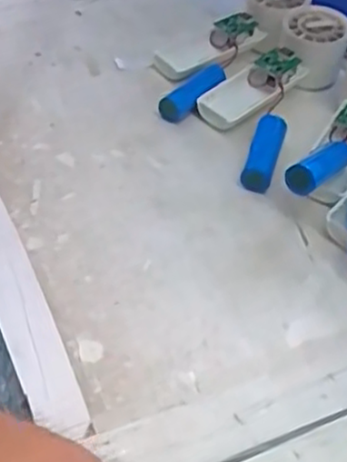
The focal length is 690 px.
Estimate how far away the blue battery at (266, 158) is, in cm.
51.4
